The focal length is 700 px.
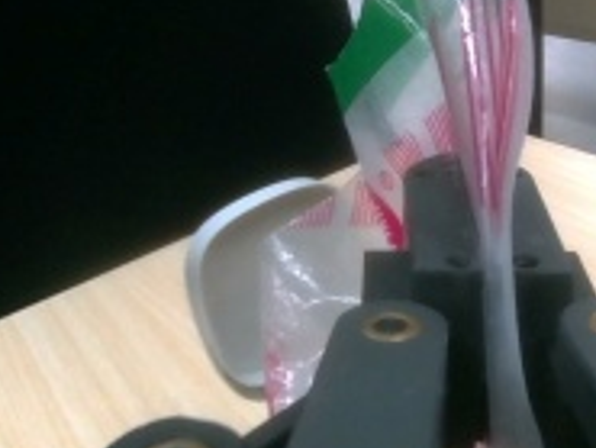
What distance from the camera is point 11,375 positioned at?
1.690 feet

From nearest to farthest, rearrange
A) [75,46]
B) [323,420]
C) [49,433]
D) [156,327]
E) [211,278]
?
[323,420] → [211,278] → [49,433] → [156,327] → [75,46]

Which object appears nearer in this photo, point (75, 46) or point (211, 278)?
point (211, 278)

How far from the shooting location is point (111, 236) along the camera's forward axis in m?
1.236

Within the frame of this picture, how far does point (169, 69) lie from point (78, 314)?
0.696 metres

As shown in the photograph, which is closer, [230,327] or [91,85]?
[230,327]

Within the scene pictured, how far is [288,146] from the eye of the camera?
132.4 cm

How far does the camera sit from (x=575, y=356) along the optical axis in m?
0.066

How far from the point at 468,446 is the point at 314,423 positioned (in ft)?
0.098

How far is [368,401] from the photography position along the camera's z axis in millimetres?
62

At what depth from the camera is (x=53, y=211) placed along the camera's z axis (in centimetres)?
118.5

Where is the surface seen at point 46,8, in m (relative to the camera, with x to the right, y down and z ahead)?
(-0.371, -0.324, 1.079)

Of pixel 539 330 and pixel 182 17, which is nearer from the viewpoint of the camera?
pixel 539 330

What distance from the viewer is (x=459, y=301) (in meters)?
0.080

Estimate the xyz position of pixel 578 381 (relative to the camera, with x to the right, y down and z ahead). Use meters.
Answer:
(0.027, 0.015, 0.065)

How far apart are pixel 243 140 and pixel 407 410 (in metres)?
1.237

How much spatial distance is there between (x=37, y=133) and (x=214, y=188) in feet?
0.996

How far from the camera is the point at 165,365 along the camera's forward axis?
489 mm

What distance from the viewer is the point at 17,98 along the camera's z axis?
43.62 inches

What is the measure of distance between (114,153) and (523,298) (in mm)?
1165

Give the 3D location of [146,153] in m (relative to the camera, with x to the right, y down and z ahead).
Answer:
(-0.248, -0.121, 1.212)

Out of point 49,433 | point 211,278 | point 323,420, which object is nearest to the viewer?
point 323,420

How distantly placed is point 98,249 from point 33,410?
780 millimetres
